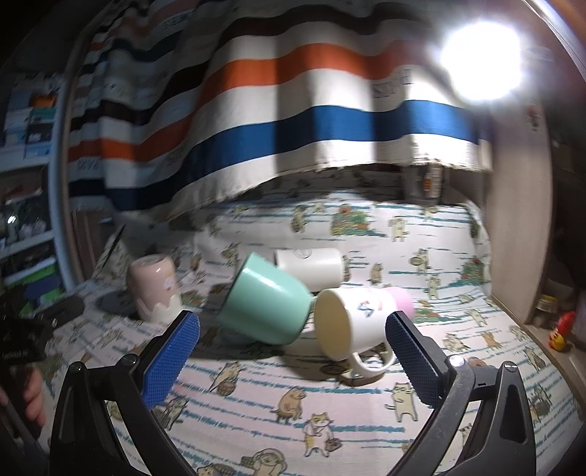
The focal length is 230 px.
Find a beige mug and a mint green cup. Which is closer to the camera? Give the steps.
Beige mug: pixel (151, 281), depth ≈ 28.2 cm
Mint green cup: pixel (267, 304), depth ≈ 21.9 cm
Comparison: 21.9 < 28.2
Closer to the camera: mint green cup
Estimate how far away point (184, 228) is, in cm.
49.8
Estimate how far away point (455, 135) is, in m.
0.280
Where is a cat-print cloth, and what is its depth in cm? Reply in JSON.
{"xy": [247, 409], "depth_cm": 16.4}
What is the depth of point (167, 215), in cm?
41.5
